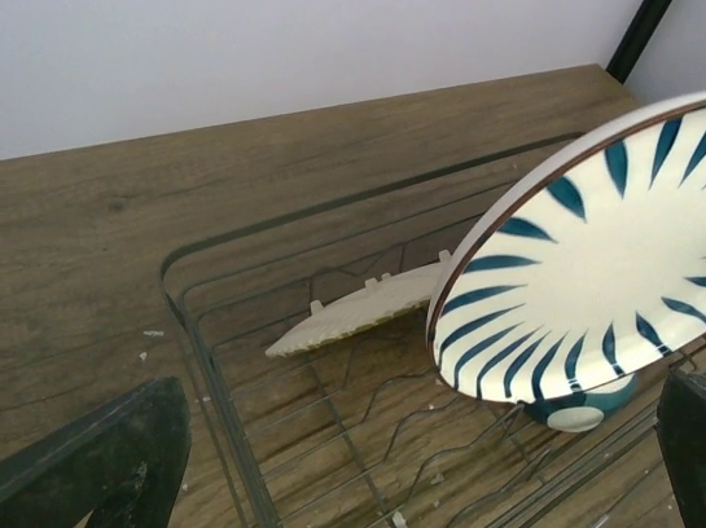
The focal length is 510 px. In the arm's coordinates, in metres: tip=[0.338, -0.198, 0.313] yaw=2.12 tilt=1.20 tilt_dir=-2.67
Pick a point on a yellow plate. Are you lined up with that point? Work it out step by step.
Yellow plate: pixel (369, 309)
Spot straight below the gripper: below the image
Error right in the image ≈ 0.002 m
Error up in the image ≈ 0.126 m
Image right, in the arm's axes = (cos(yaw), sin(yaw)) = (cos(2.12), sin(2.12)) = (-0.522, 0.853)
Image up, in the arm's axes = (-sin(yaw), cos(yaw)) = (-0.853, -0.522)
Move = error right × image right + error up × image up = 0.002 × (-0.522, 0.853) + 0.126 × (-0.853, -0.522) = (-0.109, -0.064) m
New position = tip + move = (0.338, -0.198) + (-0.109, -0.064) = (0.229, -0.262) m
Length of the move = √((-0.109)² + (-0.064)²) = 0.126 m
Lined up (within 0.02 m)? 0.126 ≥ 0.02, so no
